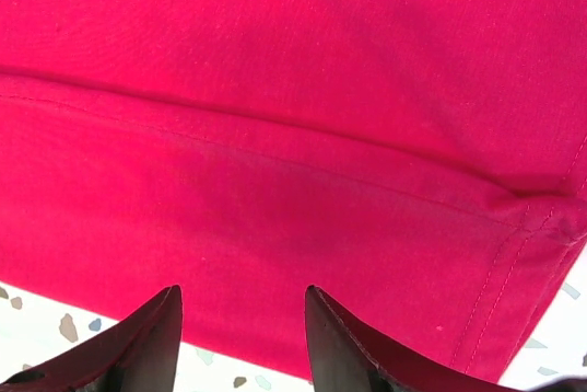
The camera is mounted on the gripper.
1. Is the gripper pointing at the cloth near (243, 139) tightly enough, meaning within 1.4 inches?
Yes
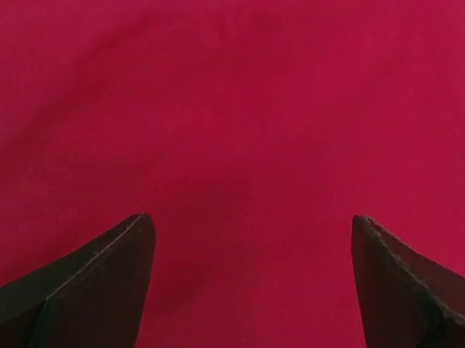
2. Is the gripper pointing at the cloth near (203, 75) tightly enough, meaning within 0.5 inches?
No
